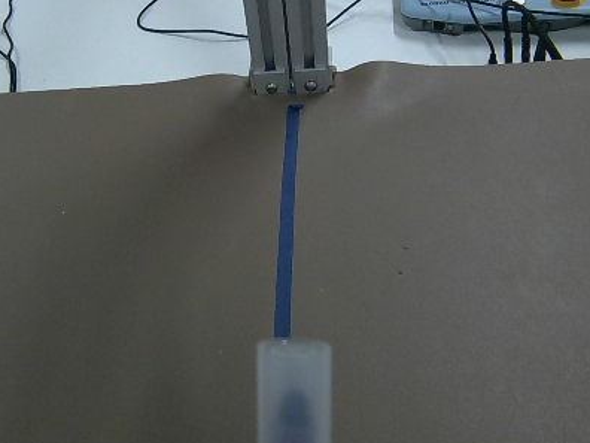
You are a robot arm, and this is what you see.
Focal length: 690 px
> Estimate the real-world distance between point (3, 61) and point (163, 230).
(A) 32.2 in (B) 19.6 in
B
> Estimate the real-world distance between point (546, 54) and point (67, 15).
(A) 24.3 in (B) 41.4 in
A
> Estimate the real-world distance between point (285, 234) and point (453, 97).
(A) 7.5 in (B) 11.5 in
A
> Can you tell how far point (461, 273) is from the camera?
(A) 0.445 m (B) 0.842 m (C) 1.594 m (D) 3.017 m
A
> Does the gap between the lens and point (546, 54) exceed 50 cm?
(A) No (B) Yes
B
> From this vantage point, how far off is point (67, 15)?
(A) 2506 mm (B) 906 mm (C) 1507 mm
B
